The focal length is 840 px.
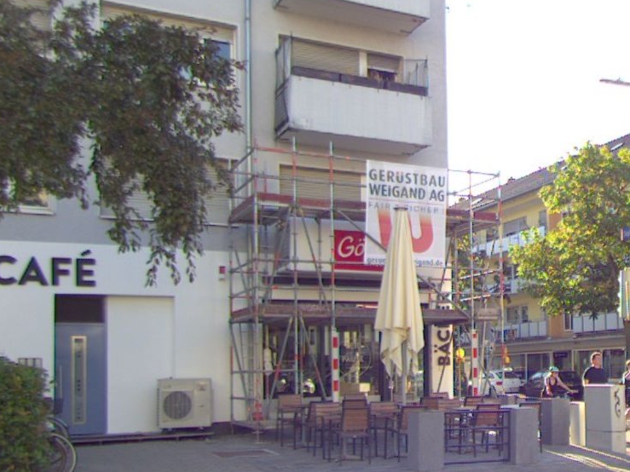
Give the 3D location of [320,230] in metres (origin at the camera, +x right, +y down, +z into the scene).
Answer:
(0.15, -0.10, 18.01)

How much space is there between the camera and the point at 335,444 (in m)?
14.9

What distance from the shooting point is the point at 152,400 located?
57.0ft

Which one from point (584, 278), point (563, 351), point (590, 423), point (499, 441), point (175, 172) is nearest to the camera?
point (175, 172)

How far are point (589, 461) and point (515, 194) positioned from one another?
4234 cm

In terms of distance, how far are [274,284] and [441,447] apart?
21.1 feet

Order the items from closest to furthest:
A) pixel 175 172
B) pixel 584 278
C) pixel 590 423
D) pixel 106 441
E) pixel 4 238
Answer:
pixel 175 172 < pixel 590 423 < pixel 106 441 < pixel 4 238 < pixel 584 278

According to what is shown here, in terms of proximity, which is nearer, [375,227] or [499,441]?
[499,441]

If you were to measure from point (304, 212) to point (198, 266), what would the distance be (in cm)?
246

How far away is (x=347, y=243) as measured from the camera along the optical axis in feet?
59.5

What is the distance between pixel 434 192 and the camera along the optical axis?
1763 centimetres

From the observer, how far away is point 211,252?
60.9ft

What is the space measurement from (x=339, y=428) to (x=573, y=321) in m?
35.7

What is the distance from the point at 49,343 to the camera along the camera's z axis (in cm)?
1768

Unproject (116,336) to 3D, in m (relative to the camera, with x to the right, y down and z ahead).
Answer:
(-3.84, 1.96, 18.04)

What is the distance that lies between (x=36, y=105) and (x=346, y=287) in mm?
11063

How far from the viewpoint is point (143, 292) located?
18.3m

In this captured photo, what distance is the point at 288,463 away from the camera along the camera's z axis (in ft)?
39.8

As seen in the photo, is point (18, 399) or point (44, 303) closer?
point (18, 399)

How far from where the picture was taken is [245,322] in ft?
60.4

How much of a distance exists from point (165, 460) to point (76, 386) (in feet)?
17.8

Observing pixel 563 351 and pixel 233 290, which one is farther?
pixel 563 351

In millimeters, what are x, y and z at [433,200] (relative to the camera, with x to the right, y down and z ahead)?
(2462, -725, 17581)
